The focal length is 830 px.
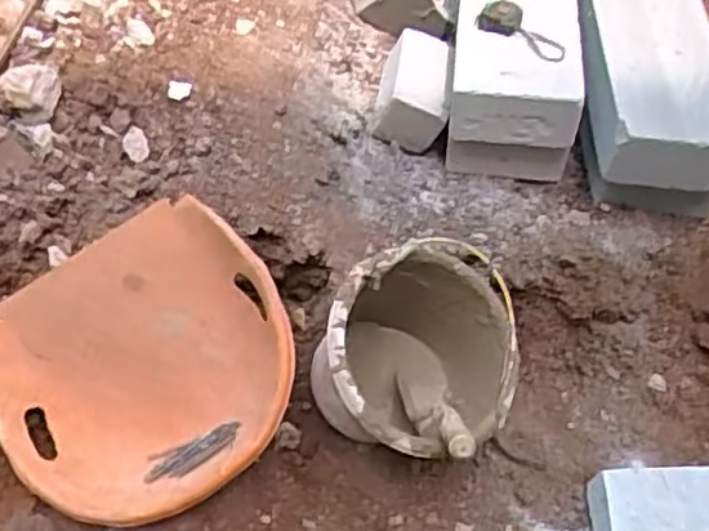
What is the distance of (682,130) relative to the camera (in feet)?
4.21

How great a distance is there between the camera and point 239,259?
50.18 inches

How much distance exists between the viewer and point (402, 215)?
142.8cm

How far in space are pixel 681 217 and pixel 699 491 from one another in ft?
1.58

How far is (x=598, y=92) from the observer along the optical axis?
1.30 metres

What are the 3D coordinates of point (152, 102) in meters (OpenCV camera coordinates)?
(-0.326, -0.264, 1.348)

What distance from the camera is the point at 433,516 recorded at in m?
1.26

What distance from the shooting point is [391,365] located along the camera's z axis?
1361 mm

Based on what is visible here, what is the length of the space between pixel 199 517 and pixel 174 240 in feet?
1.38

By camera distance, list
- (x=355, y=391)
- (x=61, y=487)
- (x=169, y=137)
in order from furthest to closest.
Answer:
(x=169, y=137)
(x=61, y=487)
(x=355, y=391)

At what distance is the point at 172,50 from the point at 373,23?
0.45 metres

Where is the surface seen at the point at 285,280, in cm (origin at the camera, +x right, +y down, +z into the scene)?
(-11.4, 2.4, 137.8)

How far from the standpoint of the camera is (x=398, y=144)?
1.48 meters

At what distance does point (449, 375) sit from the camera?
1.34 m

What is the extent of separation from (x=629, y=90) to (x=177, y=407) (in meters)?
0.86

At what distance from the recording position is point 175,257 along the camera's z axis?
1.28 meters

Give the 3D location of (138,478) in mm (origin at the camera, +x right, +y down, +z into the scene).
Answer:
(-329, 325, 1272)

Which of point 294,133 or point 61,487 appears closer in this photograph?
point 61,487

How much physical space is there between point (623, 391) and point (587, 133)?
430 millimetres

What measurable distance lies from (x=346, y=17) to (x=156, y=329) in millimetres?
707

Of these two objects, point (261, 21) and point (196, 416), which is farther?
point (261, 21)

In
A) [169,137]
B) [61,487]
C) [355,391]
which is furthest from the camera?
[169,137]

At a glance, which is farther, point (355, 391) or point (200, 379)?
point (200, 379)
